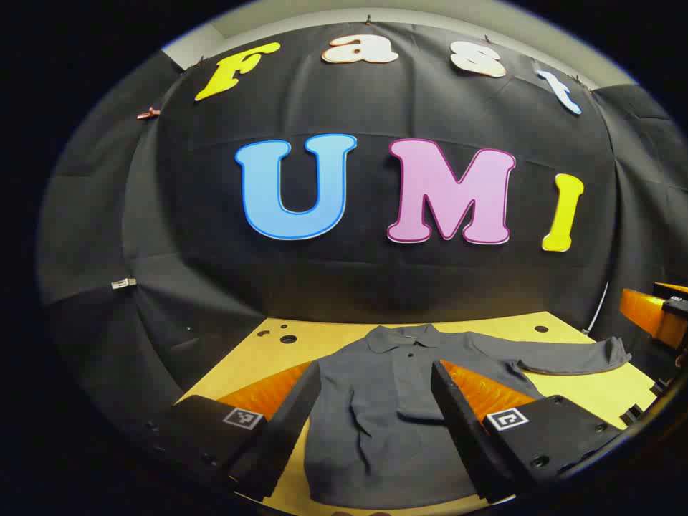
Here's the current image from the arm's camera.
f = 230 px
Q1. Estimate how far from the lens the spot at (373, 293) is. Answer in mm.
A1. 672 millimetres

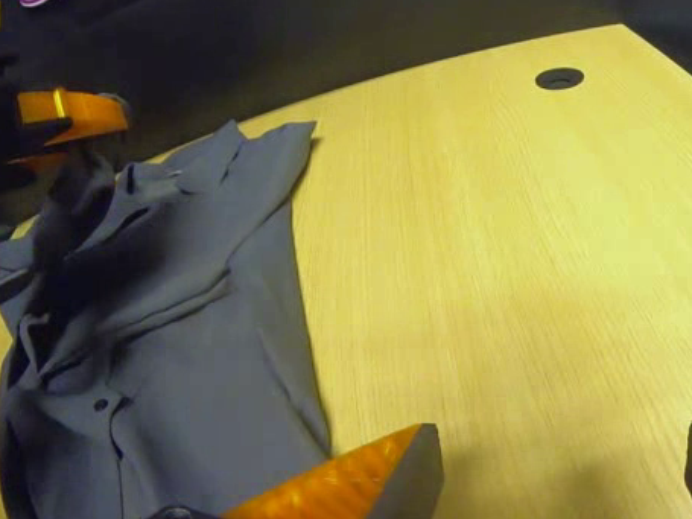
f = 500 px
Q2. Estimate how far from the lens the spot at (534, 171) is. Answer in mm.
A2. 366 millimetres

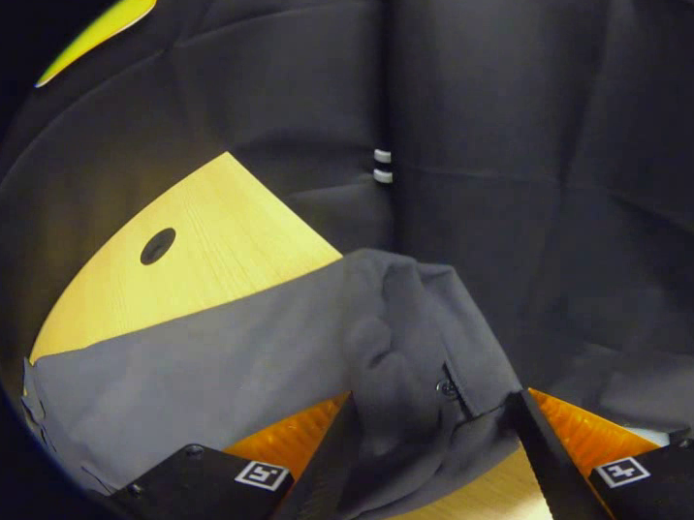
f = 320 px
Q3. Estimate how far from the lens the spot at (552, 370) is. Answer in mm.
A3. 515 millimetres

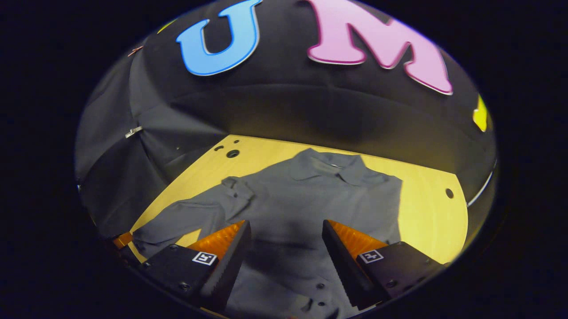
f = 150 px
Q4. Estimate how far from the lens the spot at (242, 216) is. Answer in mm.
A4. 273 millimetres

